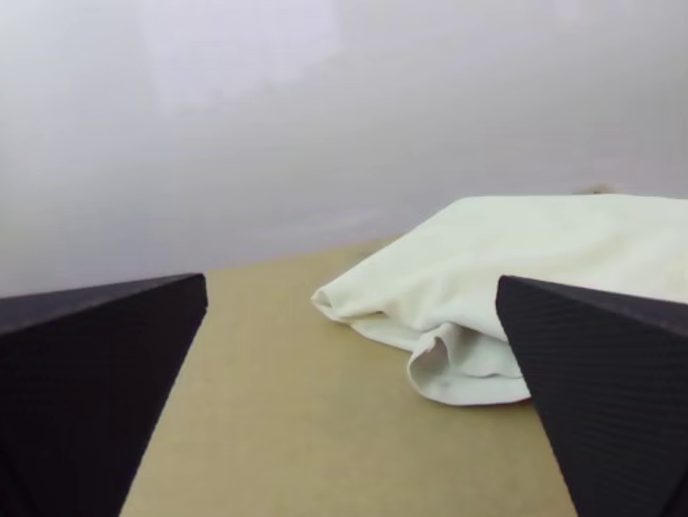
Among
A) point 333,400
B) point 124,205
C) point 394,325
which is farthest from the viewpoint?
point 124,205

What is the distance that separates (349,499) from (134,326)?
0.198m

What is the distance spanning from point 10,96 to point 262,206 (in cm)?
52.5

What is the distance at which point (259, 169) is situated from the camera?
0.665m

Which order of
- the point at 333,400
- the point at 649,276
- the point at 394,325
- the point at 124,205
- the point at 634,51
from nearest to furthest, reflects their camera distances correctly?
the point at 649,276 < the point at 333,400 < the point at 394,325 < the point at 634,51 < the point at 124,205

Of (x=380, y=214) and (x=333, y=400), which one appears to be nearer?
(x=333, y=400)

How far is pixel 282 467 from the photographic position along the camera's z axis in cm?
26.5

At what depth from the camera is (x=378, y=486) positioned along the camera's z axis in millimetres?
236

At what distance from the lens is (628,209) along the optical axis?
33.3 centimetres

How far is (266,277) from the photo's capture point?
54.2 centimetres

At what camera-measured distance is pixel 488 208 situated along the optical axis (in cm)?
43.8

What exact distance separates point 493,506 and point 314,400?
0.152 metres

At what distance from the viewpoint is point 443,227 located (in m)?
0.442

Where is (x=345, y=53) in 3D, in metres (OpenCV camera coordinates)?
(0.001, -0.275, 0.590)

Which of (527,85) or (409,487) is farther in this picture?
(527,85)

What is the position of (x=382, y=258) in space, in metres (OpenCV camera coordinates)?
(0.035, 0.000, 0.429)

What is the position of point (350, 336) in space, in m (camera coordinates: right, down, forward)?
(0.005, 0.065, 0.385)

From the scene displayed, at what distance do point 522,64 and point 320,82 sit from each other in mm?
286

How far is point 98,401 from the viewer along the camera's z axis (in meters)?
0.068

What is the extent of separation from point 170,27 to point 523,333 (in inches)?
26.30

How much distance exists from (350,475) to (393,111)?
0.498 metres

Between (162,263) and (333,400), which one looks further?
(162,263)

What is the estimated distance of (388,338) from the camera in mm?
359
